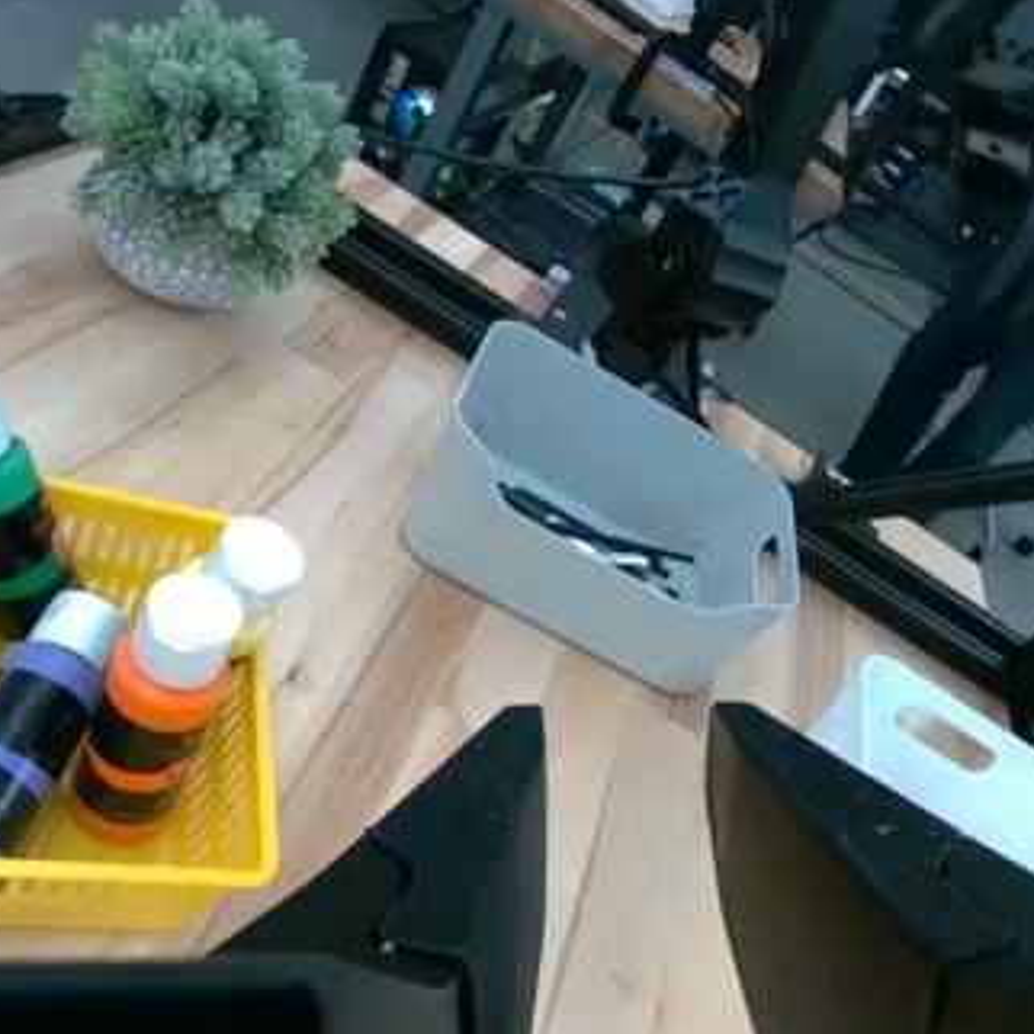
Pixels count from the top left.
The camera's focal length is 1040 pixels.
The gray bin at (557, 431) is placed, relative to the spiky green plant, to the right in this shot.
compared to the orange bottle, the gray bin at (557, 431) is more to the right in this shot.
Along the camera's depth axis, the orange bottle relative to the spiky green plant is closer.
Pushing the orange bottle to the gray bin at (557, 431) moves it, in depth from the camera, farther
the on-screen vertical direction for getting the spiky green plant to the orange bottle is down
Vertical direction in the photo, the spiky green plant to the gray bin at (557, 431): down.
